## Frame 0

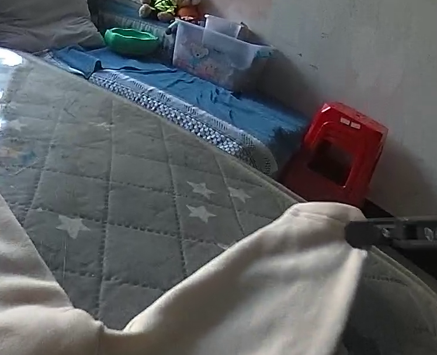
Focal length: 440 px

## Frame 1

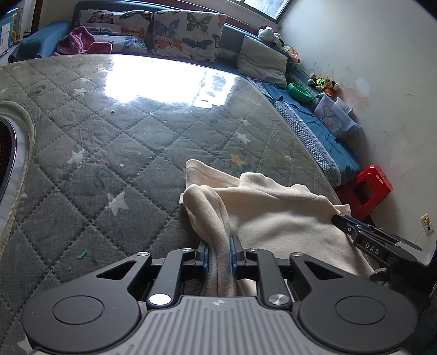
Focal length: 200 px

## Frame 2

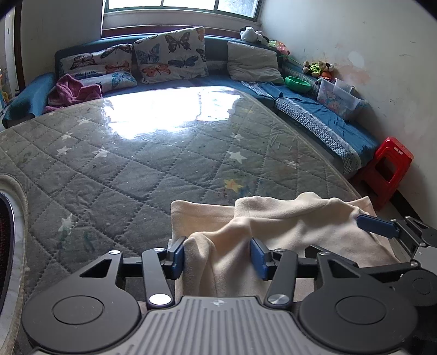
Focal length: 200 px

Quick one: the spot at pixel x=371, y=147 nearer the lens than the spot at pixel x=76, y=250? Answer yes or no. No.
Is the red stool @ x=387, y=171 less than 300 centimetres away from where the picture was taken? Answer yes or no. Yes.
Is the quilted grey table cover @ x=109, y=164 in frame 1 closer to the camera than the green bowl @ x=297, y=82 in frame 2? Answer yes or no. Yes.
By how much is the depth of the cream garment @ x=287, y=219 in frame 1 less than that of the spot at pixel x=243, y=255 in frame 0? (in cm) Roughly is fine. 5
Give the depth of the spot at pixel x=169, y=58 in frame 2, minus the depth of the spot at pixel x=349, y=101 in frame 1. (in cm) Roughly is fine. -26
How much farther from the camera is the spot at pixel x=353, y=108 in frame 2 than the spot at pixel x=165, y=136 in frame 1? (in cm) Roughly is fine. 114
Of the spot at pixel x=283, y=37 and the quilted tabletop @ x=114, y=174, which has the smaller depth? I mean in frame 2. quilted tabletop @ x=114, y=174
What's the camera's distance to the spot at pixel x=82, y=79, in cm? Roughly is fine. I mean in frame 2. 106
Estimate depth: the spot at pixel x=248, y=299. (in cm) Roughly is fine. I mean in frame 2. 6
